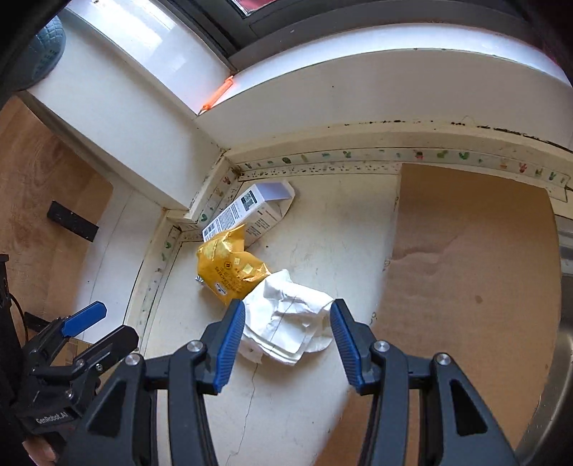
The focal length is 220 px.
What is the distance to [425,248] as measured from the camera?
0.448 feet

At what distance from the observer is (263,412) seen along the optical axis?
6.03 inches

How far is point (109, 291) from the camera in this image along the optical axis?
25.2cm

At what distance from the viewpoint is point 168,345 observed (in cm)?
24.9

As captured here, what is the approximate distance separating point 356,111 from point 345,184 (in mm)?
75

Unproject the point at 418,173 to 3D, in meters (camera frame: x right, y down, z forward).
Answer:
(0.115, -0.064, 0.159)

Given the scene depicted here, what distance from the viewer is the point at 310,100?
172 mm

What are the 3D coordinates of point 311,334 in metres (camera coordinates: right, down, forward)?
(0.017, 0.061, 0.142)

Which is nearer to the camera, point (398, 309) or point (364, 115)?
point (398, 309)

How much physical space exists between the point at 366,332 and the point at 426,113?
17.8 centimetres

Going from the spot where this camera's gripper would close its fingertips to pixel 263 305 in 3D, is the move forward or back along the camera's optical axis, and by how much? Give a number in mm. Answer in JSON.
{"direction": "forward", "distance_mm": 27}

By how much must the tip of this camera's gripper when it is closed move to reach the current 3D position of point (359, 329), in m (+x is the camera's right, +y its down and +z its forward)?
(0.031, 0.000, -0.040)

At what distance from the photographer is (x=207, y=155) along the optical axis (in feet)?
0.906

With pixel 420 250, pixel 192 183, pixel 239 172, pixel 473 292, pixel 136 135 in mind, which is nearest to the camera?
pixel 473 292

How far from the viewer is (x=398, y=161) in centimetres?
18.4

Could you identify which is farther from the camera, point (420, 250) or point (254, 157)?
point (254, 157)

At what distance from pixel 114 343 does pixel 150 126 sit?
0.784ft

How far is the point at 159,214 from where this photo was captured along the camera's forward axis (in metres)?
0.314

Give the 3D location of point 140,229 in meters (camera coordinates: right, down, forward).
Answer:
(-0.232, -0.026, 0.290)

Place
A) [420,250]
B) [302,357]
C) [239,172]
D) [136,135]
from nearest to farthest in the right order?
1. [420,250]
2. [302,357]
3. [136,135]
4. [239,172]

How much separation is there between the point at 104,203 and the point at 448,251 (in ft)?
1.254

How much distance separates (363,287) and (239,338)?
103 millimetres

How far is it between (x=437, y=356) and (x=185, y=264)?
1.020 feet

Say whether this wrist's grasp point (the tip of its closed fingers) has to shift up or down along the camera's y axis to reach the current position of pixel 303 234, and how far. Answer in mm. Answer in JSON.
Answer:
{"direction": "up", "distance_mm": 48}

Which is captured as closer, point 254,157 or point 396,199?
point 396,199

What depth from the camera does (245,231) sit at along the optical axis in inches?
8.80

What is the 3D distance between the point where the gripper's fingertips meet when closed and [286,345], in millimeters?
32
